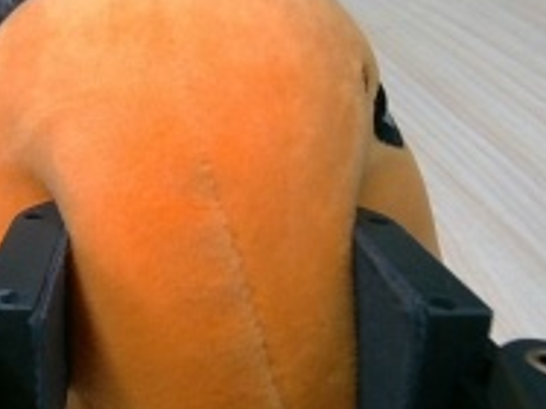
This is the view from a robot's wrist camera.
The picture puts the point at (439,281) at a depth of 8.2 centimetres.
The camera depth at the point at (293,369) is 8.3 centimetres.
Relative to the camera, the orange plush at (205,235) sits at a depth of 8.1 centimetres.
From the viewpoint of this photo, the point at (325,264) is 8.7 centimetres away.
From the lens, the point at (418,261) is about 8.6 centimetres away.
